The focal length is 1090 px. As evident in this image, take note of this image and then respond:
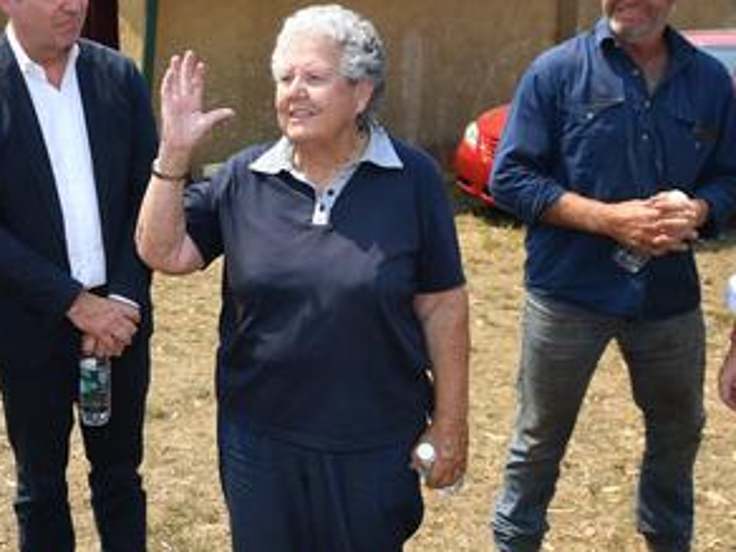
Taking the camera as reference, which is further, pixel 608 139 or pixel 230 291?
pixel 608 139

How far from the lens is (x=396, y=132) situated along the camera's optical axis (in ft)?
44.0

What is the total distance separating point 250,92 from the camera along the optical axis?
1207 centimetres

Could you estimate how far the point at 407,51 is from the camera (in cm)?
1313

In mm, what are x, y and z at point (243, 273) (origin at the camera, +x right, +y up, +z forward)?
(-310, 6, 2682)

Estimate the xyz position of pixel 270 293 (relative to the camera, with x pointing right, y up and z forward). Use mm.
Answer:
(-238, -43, 2654)

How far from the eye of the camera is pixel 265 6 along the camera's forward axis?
1194 cm

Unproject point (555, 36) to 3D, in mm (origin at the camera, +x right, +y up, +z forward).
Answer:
(2376, 3077, 14616)

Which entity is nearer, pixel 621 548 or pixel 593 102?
pixel 593 102

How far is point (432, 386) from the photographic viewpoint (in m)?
2.88

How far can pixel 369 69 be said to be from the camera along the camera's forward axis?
8.53 ft

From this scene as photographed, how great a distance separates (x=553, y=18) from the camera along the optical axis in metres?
14.7

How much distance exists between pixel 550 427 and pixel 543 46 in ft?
37.6

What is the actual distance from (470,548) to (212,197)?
2196mm

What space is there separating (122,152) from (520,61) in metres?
11.6

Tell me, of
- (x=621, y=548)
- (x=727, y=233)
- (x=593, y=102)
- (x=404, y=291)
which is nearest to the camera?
(x=404, y=291)

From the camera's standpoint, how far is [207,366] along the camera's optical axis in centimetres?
640

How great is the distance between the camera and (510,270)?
871 centimetres

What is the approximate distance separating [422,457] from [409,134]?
1077 centimetres

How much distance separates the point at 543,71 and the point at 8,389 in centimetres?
192

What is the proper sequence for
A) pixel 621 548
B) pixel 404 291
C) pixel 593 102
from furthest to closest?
pixel 621 548, pixel 593 102, pixel 404 291

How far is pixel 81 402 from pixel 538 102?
1690mm

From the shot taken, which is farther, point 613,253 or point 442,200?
point 613,253
